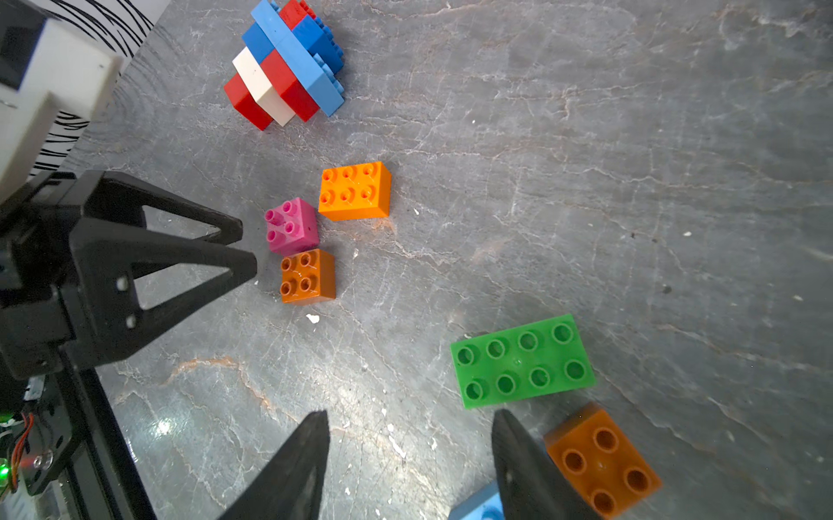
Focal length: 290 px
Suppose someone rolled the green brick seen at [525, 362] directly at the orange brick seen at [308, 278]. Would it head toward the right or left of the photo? Left
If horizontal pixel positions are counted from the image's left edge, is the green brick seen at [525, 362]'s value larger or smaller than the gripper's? Larger
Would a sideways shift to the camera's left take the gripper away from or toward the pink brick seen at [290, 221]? Toward
